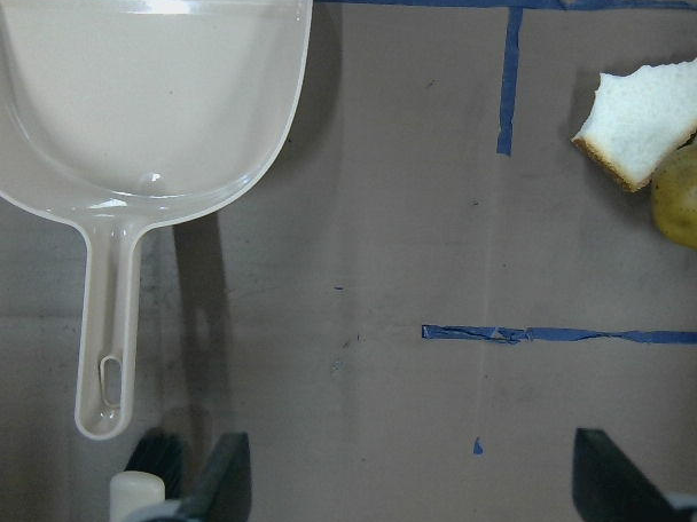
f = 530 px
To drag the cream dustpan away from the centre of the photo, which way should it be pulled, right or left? Left.
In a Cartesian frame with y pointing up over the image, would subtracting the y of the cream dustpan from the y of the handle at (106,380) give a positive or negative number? Negative.
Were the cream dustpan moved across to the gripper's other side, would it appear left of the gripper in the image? No.
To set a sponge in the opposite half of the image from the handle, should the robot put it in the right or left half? Right.
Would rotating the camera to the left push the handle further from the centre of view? No.
